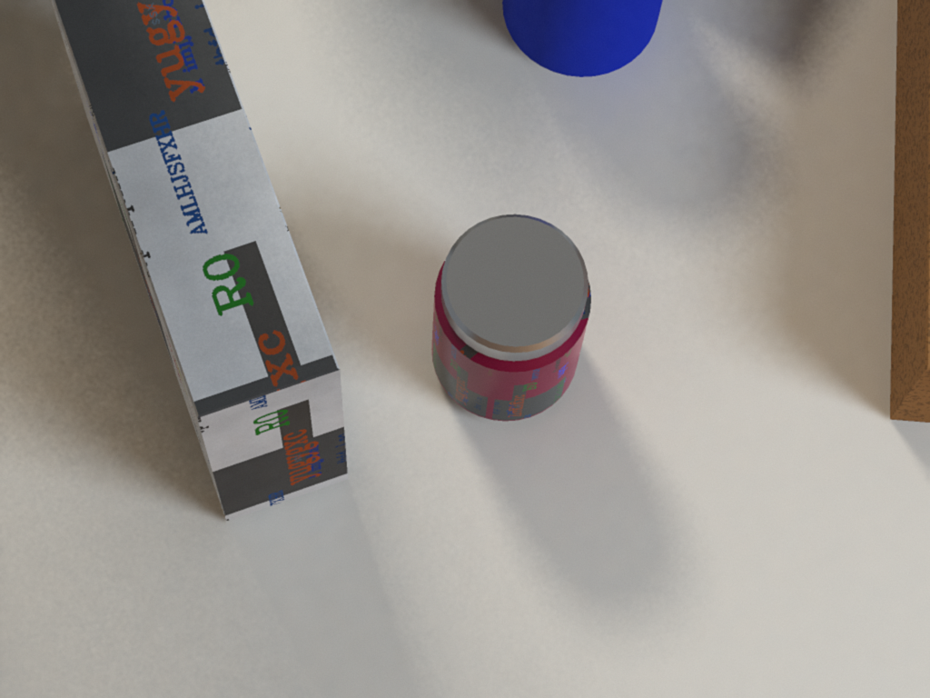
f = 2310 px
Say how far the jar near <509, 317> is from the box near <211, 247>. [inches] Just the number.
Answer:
5
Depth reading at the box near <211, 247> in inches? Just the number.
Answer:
35
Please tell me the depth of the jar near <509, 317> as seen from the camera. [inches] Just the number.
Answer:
37
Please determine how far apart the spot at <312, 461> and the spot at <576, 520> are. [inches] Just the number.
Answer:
5
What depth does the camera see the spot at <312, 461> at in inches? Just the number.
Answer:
39
